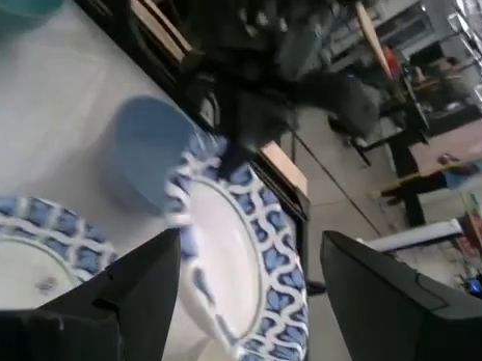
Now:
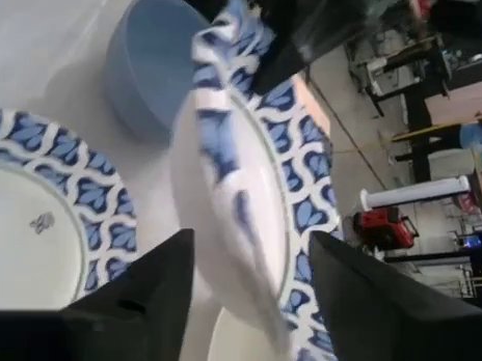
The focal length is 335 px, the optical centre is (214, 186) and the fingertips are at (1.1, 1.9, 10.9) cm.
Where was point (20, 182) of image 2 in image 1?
[31, 252]
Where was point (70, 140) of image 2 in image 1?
[71, 217]
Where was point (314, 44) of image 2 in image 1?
[257, 141]
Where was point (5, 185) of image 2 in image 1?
[20, 254]
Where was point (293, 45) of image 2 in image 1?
[241, 146]
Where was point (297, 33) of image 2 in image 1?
[242, 139]
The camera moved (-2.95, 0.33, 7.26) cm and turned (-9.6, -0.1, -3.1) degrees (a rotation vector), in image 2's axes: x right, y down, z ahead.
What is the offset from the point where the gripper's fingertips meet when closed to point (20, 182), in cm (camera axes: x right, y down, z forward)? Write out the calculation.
Match in image 1: (31, 252)
Lens distortion: small
Without the rotation = (31, 252) rotated by (9.6, 0.1, 3.1) degrees = (33, 185)
Disparity in x = 33 − 20 = 13 px
Pixels from centre = 33 − 214 = -181 px
Depth = (focal length × move right − pixels from centre × move ahead) ÷ disparity = (335 × (-2.95) − (-181) × 7.26) ÷ 13 = (-988.25 − (-1314.06)) ÷ 13 = 325.81 ÷ 13 = 25.1 cm
Right of the camera ≈ -14.7 cm
Down from the camera ≈ -0.4 cm
Offset = (right, down, depth) − fingertips = (-14.7, -0.4, 25.1) − (1.1, 1.9, 10.9) = (-15.8, -2.3, 14.2) cm
Between the fingers? no
